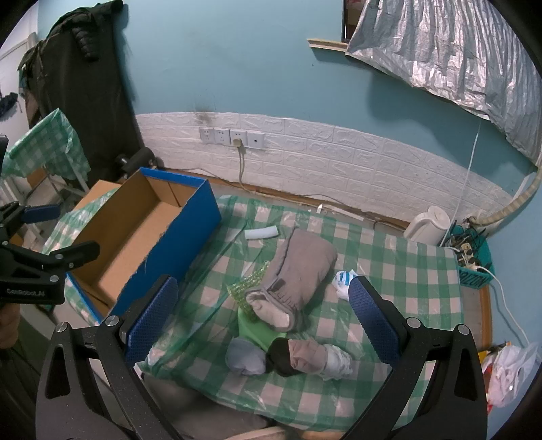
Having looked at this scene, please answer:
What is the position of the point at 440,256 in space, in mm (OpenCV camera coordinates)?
(417, 87, 351)

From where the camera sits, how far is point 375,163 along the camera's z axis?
72.4cm

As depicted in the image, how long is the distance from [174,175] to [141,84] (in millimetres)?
879

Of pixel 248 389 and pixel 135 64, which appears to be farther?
pixel 135 64

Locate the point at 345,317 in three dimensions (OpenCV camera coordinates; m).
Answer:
(0.147, 0.176, 0.323)

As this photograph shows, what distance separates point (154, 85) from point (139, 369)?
1.131m

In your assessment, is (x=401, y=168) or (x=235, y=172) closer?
(x=401, y=168)

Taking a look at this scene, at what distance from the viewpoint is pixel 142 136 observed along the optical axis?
108.5 cm

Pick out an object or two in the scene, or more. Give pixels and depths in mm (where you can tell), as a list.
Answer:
- plastic bag (508, 376)
- white kettle (429, 225): 599 mm
- white-and-blue sock (344, 279): 325 mm
- pale blue tube (261, 233): 423 mm
- rolled grey garment (298, 271): 332 mm
- cord (237, 139)

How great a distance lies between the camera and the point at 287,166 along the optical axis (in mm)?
909

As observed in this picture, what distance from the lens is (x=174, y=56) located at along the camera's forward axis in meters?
0.652

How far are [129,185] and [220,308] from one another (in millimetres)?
351

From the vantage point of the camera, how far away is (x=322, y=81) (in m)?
0.583

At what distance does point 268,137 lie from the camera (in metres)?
0.834

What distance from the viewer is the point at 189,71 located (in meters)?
0.698

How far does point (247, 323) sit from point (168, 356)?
0.146 m

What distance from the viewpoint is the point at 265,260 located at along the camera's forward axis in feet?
1.312
